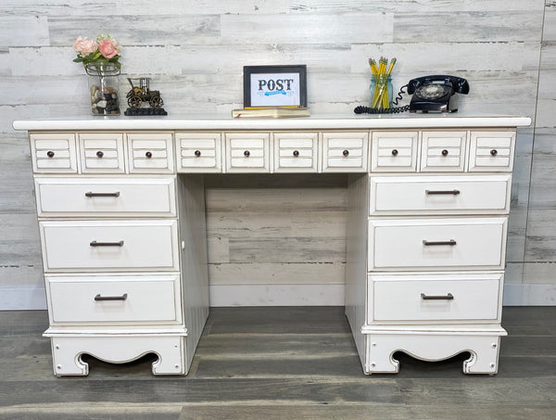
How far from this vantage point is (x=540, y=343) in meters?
2.16

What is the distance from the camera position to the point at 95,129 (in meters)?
1.73

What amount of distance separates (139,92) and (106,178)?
0.66m

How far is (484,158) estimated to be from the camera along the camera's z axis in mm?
1747

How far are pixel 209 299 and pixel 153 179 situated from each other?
971mm

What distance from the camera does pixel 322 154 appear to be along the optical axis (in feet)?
5.81

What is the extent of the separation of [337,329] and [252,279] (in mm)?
523

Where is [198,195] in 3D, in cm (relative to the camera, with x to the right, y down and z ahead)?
(-37, -7, 224)

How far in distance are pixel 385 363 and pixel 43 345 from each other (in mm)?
1508

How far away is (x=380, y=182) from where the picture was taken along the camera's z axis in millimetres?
1765

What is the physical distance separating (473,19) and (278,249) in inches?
56.8

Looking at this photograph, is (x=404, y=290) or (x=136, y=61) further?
(x=136, y=61)

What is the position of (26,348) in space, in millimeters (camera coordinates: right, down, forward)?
(-1123, 616, 2152)

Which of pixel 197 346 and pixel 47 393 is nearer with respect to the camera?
pixel 47 393

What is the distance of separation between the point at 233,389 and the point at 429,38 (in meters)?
1.79

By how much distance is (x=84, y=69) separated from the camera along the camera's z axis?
2314 mm

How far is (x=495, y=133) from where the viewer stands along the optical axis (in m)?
1.74

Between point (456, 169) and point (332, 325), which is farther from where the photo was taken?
point (332, 325)

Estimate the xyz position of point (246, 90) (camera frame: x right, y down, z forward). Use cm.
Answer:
(-15, -57, 228)

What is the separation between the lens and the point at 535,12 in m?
2.25

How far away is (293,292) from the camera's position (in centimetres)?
253
